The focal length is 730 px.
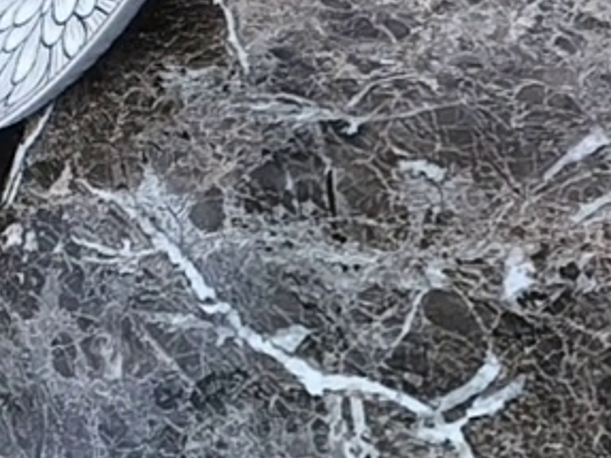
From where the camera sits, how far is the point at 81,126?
1.025ft

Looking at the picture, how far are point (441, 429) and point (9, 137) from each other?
25.0 cm

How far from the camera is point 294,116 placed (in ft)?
0.845

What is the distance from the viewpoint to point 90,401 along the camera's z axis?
26.6 cm

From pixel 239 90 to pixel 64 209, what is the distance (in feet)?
0.307

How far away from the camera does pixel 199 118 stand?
0.279 meters

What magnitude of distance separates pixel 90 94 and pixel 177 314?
0.391 ft

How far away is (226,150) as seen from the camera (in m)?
0.268

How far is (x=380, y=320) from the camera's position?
0.220 m

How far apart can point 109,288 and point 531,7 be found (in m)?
0.184

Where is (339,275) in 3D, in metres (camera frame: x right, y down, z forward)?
(0.011, 0.015, 0.231)

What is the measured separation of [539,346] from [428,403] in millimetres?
36

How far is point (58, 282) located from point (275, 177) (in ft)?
0.352

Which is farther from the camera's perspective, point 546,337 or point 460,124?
point 460,124

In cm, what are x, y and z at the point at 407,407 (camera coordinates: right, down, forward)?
(3.0, 5.2, 20.8)

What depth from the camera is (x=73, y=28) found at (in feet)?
1.057

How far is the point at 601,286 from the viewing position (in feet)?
0.628

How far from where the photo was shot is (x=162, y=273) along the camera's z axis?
0.872 feet

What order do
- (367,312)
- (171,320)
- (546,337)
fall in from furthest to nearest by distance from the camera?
(171,320), (367,312), (546,337)

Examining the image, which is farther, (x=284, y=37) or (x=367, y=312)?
(x=284, y=37)

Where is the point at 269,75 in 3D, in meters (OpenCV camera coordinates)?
(-0.014, -0.057, 0.269)

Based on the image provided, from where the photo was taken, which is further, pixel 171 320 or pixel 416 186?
pixel 171 320

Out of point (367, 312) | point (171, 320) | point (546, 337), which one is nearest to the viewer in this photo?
point (546, 337)
